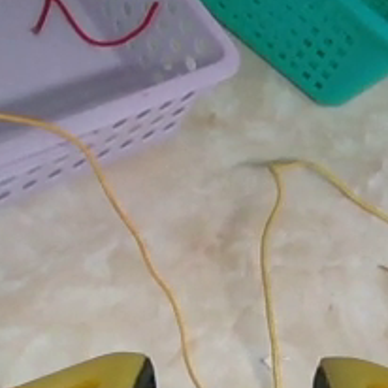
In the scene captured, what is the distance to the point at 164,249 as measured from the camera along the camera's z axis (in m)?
0.41

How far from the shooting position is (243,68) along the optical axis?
49.5 centimetres

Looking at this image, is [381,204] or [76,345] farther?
[381,204]

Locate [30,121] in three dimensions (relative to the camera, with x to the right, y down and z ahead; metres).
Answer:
(-0.088, -0.040, 0.404)

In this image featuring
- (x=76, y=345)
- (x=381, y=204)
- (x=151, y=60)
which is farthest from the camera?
(x=381, y=204)

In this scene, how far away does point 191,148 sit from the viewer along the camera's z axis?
1.467 feet

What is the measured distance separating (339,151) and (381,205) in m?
0.04

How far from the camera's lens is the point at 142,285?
39.1cm

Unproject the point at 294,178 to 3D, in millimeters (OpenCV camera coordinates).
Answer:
(63, -11, 461)

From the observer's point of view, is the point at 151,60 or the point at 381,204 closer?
the point at 151,60

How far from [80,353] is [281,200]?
154mm

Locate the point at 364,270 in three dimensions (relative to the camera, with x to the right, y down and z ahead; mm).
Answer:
(101, 45, 442)

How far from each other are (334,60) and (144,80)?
119mm

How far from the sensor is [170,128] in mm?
420

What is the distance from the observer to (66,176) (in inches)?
15.49

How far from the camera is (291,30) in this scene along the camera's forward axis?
458mm

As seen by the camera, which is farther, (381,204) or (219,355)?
(381,204)

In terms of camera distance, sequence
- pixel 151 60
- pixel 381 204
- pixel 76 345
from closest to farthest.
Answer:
pixel 76 345 → pixel 151 60 → pixel 381 204

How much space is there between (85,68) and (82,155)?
0.302 feet

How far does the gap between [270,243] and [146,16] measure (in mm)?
149

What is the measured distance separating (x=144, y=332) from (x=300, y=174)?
0.492 ft

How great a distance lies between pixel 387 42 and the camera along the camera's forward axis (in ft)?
1.30

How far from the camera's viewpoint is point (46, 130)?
320 mm
